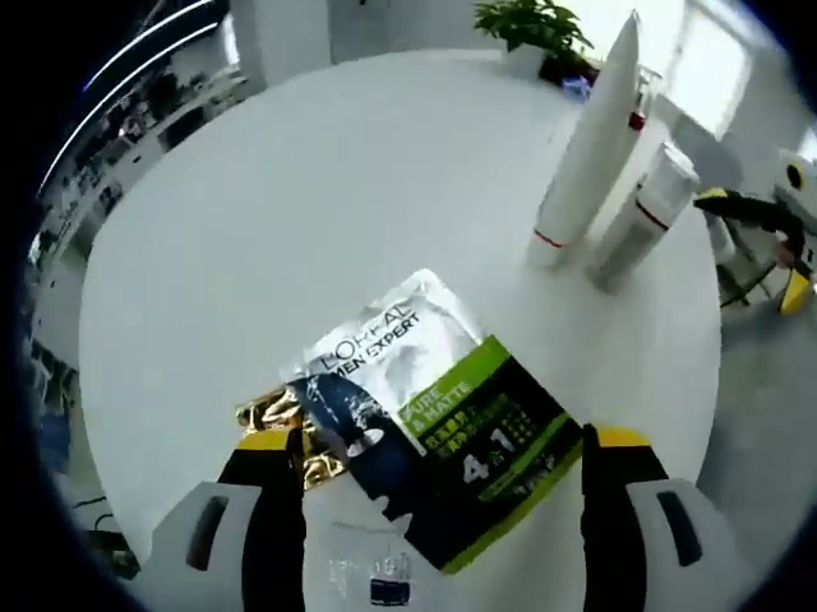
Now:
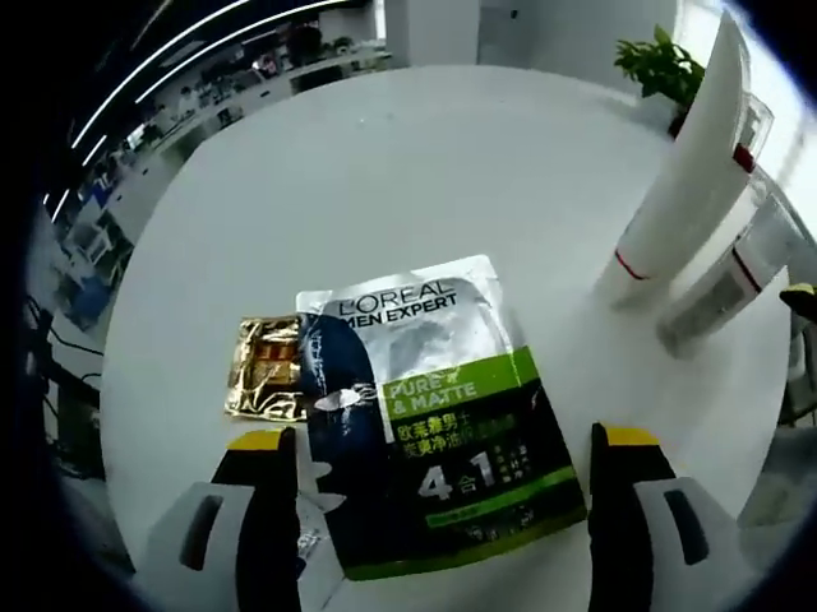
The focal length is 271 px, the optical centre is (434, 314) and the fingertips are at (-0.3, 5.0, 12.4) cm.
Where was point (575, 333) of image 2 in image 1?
[522, 306]
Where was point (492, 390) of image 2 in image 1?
[481, 380]
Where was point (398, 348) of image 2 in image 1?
[392, 377]
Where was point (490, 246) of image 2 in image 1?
[419, 248]
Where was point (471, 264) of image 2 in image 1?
[417, 280]
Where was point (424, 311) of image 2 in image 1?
[397, 338]
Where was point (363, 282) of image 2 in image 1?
[329, 332]
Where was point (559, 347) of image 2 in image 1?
[515, 321]
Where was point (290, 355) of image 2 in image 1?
[299, 422]
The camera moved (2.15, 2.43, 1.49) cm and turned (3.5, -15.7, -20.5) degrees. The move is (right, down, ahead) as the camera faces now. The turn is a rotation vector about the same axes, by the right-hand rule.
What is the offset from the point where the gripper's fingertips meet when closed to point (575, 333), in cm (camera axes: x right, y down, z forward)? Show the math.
In image 1: (522, 306)
Lens distortion: small
With the camera's turn undone = (522, 306) rotated by (-3.5, 15.7, 20.5) degrees = (607, 373)
Disparity in y = 373 - 333 = 40 px
Pixels from centre = 373 - 314 = 59 px
Depth = (focal length × move down - pixels from centre × move ahead) / disparity = (271 × 2.43 - 59 × 1.49) / 40 = (658.53 - 87.91) / 40 = 570.62 / 40 = 14.3 cm
Right of the camera ≈ 8.2 cm
Down from the camera ≈ 1.1 cm
Offset = (right, down, depth) - fingertips = (8.2, 1.1, 14.3) - (-0.3, 5.0, 12.4) = (8.5, -3.9, 1.9) cm
Would closing now pinch that exact spot? no
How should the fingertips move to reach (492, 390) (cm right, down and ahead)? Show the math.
In image 1: (481, 380)
Lens distortion: small
With the camera's turn undone = (481, 380) rotated by (-3.5, 15.7, 20.5) degrees = (530, 431)
Disparity in y = 431 - 390 = 41 px
Pixels from centre = 431 - 314 = 117 px
Depth = (focal length × move down - pixels from centre × move ahead) / disparity = (271 × 2.43 - 117 × 1.49) / 41 = (658.53 - 174.33) / 41 = 484.2 / 41 = 11.8 cm
Right of the camera ≈ 2.6 cm
Down from the camera ≈ 3.5 cm
Offset = (right, down, depth) - fingertips = (2.6, 3.5, 11.8) - (-0.3, 5.0, 12.4) = (2.9, -1.5, -0.6) cm
Would closing now pinch that exact spot? maybe
